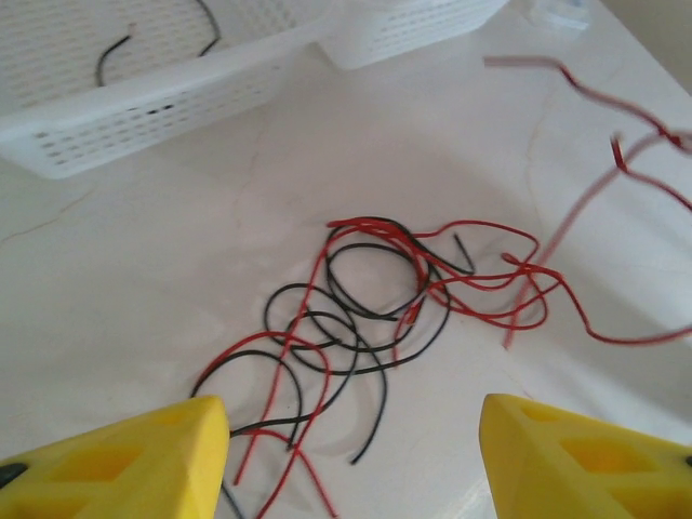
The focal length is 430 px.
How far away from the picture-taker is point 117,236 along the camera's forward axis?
0.983 feet

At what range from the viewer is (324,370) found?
11.58 inches

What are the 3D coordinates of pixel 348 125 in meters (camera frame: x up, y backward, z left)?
(0.118, -0.378, -0.002)

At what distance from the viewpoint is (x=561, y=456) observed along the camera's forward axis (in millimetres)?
65

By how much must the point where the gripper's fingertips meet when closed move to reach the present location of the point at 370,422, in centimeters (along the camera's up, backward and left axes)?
(-7.7, -19.8, -1.5)

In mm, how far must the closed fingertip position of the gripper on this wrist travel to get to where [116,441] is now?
46

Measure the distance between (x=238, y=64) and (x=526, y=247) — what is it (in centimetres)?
27.5

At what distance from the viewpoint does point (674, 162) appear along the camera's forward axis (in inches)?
18.07

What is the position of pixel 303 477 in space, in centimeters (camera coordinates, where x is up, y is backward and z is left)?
(-14.0, -27.1, 2.8)

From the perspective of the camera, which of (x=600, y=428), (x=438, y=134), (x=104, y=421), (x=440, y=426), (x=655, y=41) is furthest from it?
(x=655, y=41)

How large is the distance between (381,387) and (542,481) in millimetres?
243

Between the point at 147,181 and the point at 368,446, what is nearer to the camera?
the point at 368,446

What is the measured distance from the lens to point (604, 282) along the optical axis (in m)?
0.379

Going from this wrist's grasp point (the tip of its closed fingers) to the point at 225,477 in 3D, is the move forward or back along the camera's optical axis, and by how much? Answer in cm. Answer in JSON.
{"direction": "forward", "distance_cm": 16.7}

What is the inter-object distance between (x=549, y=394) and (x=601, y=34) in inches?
17.70

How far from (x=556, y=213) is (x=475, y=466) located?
0.238 meters

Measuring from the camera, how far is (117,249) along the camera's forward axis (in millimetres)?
296

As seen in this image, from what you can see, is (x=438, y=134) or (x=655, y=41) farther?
(x=655, y=41)

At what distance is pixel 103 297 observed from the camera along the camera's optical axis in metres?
0.283

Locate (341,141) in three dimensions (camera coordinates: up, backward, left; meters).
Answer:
(0.103, -0.371, 0.005)

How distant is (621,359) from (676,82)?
0.379 m

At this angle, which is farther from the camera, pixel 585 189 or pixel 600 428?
pixel 585 189

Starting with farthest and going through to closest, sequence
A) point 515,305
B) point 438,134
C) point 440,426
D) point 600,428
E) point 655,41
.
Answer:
1. point 655,41
2. point 438,134
3. point 515,305
4. point 440,426
5. point 600,428

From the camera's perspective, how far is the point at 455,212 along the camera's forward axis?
0.371 meters

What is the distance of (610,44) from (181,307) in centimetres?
56.8

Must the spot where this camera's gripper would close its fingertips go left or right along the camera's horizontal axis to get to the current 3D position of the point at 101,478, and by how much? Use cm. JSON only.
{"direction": "left", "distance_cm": 4.2}

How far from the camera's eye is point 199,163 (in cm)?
33.3
